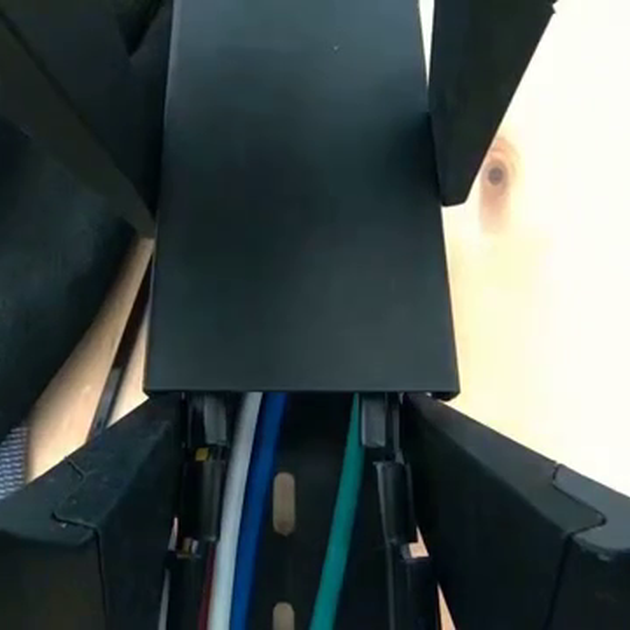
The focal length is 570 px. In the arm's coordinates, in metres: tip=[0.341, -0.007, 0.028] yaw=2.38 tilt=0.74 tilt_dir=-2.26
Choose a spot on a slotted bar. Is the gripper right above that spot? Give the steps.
Slotted bar: at (310, 482)
Spot straight below the gripper: (301, 420)
Error right in the image ≈ 0.001 m
Error up in the image ≈ -0.010 m
Image right, in the arm's axes = (cos(yaw), sin(yaw)) = (cos(2.38), sin(2.38)) = (-0.724, 0.690)
Image up, in the arm's axes = (-sin(yaw), cos(yaw)) = (-0.690, -0.724)
Move = error right × image right + error up × image up = 0.001 × (-0.724, 0.690) + (-0.010) × (-0.690, -0.724) = (0.006, 0.008) m
Target = tip + move = (0.341, -0.007) + (0.006, 0.008) = (0.347, 0.001) m
Length of the move = √(0.006² + 0.008²) = 0.010 m
Lined up (within 0.02 m)? 0.010 < 0.02, so yes
